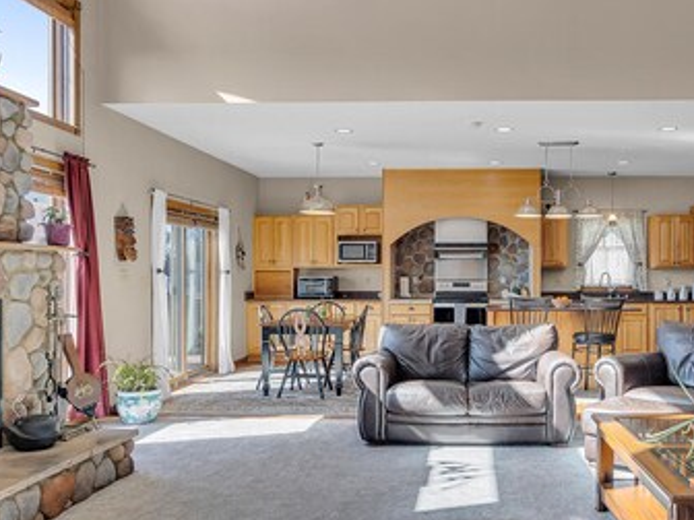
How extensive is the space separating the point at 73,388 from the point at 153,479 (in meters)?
0.92

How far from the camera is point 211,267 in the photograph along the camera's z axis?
31.0 feet

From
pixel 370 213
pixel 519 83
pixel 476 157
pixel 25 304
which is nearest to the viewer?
pixel 25 304

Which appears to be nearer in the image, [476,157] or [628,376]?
[628,376]

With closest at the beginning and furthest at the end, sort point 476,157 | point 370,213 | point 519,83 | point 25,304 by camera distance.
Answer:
point 25,304
point 519,83
point 476,157
point 370,213

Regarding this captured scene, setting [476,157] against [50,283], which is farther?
[476,157]

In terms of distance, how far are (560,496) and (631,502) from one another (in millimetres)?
696

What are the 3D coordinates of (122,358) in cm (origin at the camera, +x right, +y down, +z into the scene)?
(-188, 86, 675)

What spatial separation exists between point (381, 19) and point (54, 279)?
3115 millimetres

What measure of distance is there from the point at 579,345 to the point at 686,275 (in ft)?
11.2

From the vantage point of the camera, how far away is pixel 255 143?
8.31 m

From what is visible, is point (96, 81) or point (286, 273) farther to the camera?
point (286, 273)

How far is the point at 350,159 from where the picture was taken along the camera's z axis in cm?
933

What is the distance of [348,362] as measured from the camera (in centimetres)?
912

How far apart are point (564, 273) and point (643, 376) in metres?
5.29

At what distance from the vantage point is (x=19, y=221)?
4.69 meters

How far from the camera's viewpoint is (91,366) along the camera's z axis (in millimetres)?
6131

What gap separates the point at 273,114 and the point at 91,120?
143 cm

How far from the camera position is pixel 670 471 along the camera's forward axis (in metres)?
2.54

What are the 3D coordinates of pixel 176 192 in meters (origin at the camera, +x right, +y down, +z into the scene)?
(-1.69, -0.67, 8.04)

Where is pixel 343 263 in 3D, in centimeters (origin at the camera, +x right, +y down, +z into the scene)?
(-1, 5, 1054)

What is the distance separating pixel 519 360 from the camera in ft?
17.8

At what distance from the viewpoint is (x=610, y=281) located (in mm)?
10032
